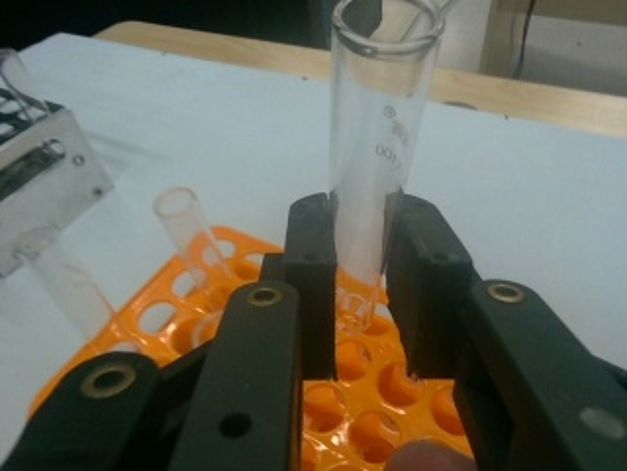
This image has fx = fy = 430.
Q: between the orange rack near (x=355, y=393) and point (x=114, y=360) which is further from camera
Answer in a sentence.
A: Of the orange rack near (x=355, y=393) and point (x=114, y=360), the more remote from the camera is the orange rack near (x=355, y=393).
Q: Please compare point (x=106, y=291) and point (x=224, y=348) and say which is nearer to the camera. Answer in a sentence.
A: In the comparison between point (x=106, y=291) and point (x=224, y=348), the closer to the camera is point (x=224, y=348).
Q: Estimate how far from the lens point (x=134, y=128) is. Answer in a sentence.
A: Looking through the camera, point (x=134, y=128) is about 41cm away.
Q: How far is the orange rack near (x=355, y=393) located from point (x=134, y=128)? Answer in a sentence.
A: Between the orange rack near (x=355, y=393) and point (x=134, y=128), the distance is 35cm.
